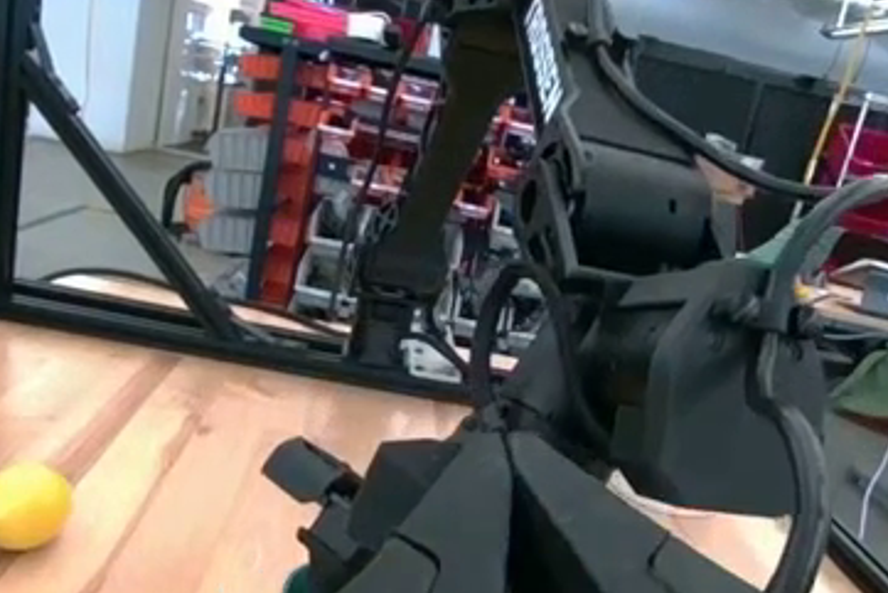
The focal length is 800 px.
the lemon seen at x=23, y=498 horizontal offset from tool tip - Left 20 cm.
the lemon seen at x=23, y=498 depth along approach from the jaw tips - 23 cm.
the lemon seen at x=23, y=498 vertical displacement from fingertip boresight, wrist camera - Down 15 cm.
